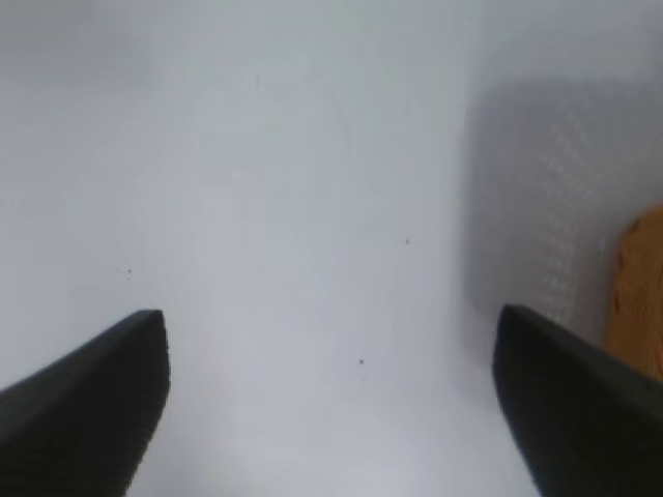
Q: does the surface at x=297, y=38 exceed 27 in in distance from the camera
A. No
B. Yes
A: A
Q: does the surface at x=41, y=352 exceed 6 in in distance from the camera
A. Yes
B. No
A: A
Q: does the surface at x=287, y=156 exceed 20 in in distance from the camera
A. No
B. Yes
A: A
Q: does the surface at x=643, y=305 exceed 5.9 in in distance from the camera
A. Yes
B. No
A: A
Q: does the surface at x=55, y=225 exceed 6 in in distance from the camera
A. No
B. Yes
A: B
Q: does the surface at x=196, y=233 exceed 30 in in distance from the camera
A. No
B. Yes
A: A
